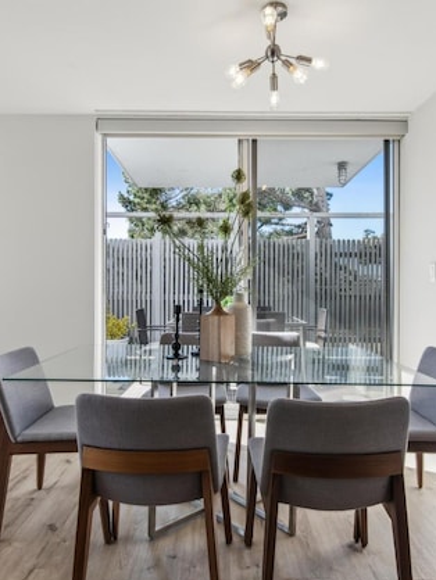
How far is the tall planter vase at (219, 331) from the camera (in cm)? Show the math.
Opposite edges: (217, 306), (216, 363)
True size ≈ 27.7 cm
Size in pixels = √((217 - 216)² + (363 - 306)²) = 57 px
Focal length ≈ 460 px
Depth = focal length · true size / size in pixels = 460 · 27.7 / 57 = 223.5 cm
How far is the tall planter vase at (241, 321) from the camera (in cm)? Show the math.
Opposite edges: (236, 292), (247, 360)
True size ≈ 34.6 cm
Size in pixels = √((247 - 236)² + (360 - 292)²) = 69 px
Depth = focal length · true size / size in pixels = 460 · 34.6 / 69 = 230.7 cm
